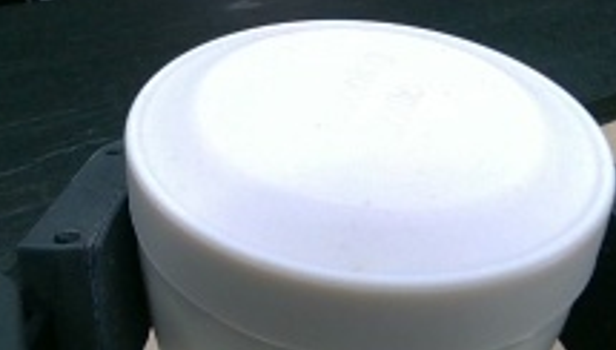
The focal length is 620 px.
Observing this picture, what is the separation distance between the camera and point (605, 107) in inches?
8.69

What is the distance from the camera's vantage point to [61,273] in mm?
70

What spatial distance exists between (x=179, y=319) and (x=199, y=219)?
1.6cm

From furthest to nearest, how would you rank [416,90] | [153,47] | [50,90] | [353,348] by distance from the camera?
[153,47] > [50,90] > [416,90] > [353,348]

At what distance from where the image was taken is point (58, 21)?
0.272 m

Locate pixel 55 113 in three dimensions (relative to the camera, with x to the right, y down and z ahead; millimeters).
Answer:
(-85, -21, 207)

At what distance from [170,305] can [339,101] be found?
3.2 cm

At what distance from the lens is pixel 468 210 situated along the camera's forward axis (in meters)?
0.066

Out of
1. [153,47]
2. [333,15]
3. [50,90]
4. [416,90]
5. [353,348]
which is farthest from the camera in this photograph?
[333,15]

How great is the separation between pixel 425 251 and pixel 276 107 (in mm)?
28

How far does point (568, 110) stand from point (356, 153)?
0.100 feet

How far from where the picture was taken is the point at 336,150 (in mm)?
72

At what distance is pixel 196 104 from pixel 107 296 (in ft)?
0.084

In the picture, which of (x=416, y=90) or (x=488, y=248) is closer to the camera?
(x=488, y=248)

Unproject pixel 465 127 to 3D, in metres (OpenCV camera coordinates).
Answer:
(0.019, -0.006, 0.077)

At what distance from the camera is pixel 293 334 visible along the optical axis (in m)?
0.062

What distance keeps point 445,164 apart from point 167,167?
31mm

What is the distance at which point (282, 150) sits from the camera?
7.1 cm

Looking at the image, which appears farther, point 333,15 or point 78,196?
point 333,15

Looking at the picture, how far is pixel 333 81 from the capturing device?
8.3cm

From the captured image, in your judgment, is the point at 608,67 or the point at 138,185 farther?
the point at 608,67

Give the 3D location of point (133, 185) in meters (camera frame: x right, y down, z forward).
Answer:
(-0.020, 0.001, 0.069)

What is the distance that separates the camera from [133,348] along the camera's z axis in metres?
0.083
